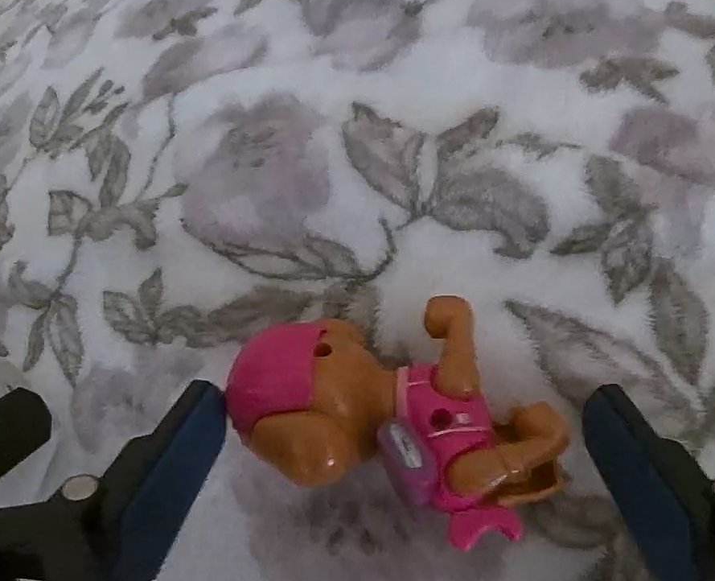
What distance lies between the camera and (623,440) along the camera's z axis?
8.5 centimetres

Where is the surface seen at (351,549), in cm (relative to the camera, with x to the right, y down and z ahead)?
(-0.3, 6.9, 12.0)

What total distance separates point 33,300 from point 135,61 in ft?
0.418

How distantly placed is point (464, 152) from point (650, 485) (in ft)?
0.319

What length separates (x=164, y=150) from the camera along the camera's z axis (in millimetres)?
181

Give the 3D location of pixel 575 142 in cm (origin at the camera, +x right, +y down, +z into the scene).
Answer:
(6.7, -4.5, 13.8)

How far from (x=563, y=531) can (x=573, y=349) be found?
0.158 ft

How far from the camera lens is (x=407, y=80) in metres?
0.162

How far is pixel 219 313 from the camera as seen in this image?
0.498 ft

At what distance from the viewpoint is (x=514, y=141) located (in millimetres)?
143

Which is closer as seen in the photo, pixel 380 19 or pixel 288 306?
pixel 288 306

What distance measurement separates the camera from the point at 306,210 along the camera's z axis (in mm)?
150

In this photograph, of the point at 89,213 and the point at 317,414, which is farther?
the point at 89,213

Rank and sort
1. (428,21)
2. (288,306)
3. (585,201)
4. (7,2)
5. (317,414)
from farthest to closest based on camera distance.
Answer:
(7,2), (428,21), (288,306), (585,201), (317,414)

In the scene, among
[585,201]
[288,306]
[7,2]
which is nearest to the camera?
[585,201]

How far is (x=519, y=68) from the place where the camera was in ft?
0.500

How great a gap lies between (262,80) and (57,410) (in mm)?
151

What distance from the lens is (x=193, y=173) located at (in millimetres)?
170

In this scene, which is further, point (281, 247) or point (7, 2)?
point (7, 2)

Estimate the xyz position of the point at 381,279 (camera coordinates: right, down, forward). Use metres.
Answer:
(0.007, -0.003, 0.141)

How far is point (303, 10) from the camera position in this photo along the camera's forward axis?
19.2 cm

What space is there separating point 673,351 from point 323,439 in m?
0.093

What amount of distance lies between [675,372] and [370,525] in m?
0.090
